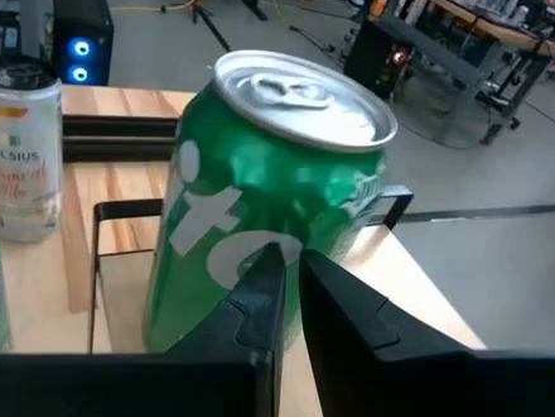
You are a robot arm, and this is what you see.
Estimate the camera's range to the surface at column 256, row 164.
0.11 m

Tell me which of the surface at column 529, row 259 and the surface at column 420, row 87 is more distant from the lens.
The surface at column 420, row 87

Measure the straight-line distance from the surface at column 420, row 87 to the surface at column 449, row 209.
1.80 m

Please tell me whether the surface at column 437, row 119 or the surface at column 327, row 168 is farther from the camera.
The surface at column 437, row 119

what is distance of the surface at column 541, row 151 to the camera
3.59 m

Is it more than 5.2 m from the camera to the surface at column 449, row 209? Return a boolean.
False

